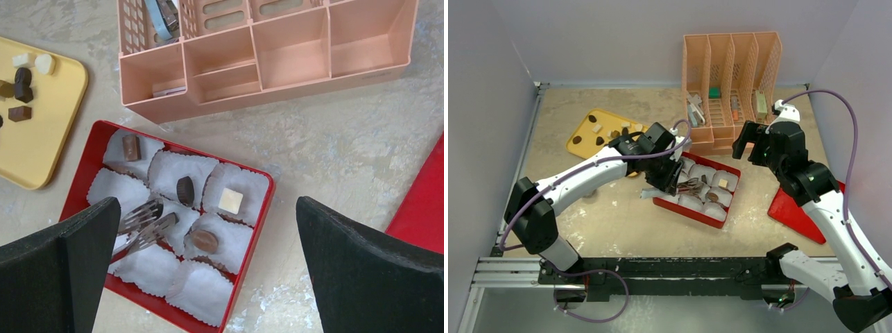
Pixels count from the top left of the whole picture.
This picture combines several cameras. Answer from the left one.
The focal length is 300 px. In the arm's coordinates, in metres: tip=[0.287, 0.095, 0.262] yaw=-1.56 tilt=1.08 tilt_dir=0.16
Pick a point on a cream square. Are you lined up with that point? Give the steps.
Cream square: pixel (230, 200)
Spot straight below the gripper: (256, 212)
Error right in the image: about -0.038 m
Error up in the image: about 0.015 m
Image right, in the arm's axes = (cos(yaw), sin(yaw)) = (cos(-1.56), sin(-1.56)) = (0.011, -1.000)
Image up, in the arm's axes = (-sin(yaw), cos(yaw)) = (1.000, 0.011)
Move = error right * image right + error up * image up = -0.038 * (0.011, -1.000) + 0.015 * (1.000, 0.011) = (0.015, 0.038) m
New position = tip + move = (0.287, 0.095) + (0.015, 0.038) = (0.302, 0.133) m
Distance to move = sqrt(0.015^2 + 0.038^2) = 0.041 m
Lined up (within 0.02 m)? 0.041 >= 0.02, so no
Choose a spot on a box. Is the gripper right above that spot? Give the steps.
Box: pixel (84, 181)
Spot straight below the gripper: (256, 212)
Error right in the image: about -0.242 m
Error up in the image: about 0.045 m
Image right, in the arm's axes = (cos(yaw), sin(yaw)) = (cos(-1.56), sin(-1.56)) = (0.011, -1.000)
Image up, in the arm's axes = (-sin(yaw), cos(yaw)) = (1.000, 0.011)
Move = error right * image right + error up * image up = -0.242 * (0.011, -1.000) + 0.045 * (1.000, 0.011) = (0.042, 0.242) m
New position = tip + move = (0.287, 0.095) + (0.042, 0.242) = (0.329, 0.337) m
Distance to move = sqrt(0.042^2 + 0.242^2) = 0.246 m
Lined up (within 0.02 m)? 0.246 >= 0.02, so no
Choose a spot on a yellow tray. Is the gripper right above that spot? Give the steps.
Yellow tray: pixel (49, 132)
Spot straight below the gripper: (256, 212)
Error right in the image: about -0.339 m
Error up in the image: about 0.134 m
Image right, in the arm's axes = (cos(yaw), sin(yaw)) = (cos(-1.56), sin(-1.56)) = (0.011, -1.000)
Image up, in the arm's axes = (-sin(yaw), cos(yaw)) = (1.000, 0.011)
Move = error right * image right + error up * image up = -0.339 * (0.011, -1.000) + 0.134 * (1.000, 0.011) = (0.130, 0.340) m
New position = tip + move = (0.287, 0.095) + (0.130, 0.340) = (0.417, 0.435) m
Distance to move = sqrt(0.130^2 + 0.340^2) = 0.364 m
Lined up (within 0.02 m)? 0.364 >= 0.02, so no
